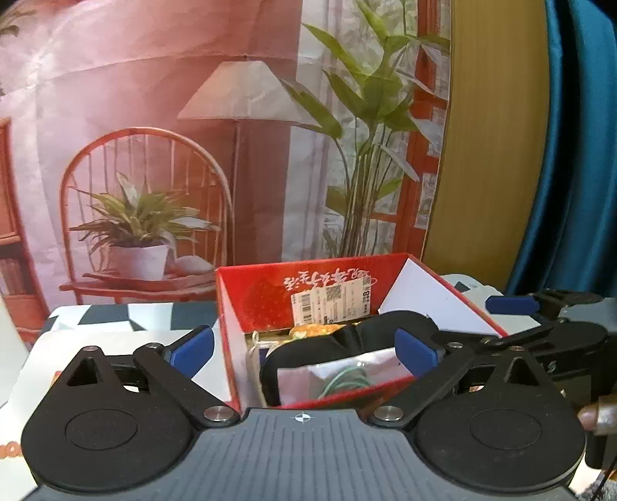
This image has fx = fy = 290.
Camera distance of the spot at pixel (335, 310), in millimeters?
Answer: 434
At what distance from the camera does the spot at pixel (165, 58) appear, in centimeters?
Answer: 38.2
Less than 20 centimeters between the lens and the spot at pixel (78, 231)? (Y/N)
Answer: N.
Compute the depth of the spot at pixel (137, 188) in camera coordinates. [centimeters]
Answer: 48.7
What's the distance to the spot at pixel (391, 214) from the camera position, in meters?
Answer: 0.658
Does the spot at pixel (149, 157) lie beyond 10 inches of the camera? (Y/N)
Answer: Y.
